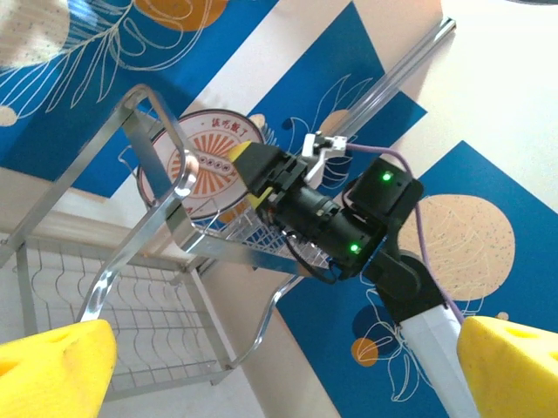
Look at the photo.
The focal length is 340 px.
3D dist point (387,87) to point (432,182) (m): 0.27
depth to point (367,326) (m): 0.78
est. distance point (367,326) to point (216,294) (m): 0.46
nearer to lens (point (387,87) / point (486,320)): point (486,320)
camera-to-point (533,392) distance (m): 0.07
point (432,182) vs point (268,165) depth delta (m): 0.39
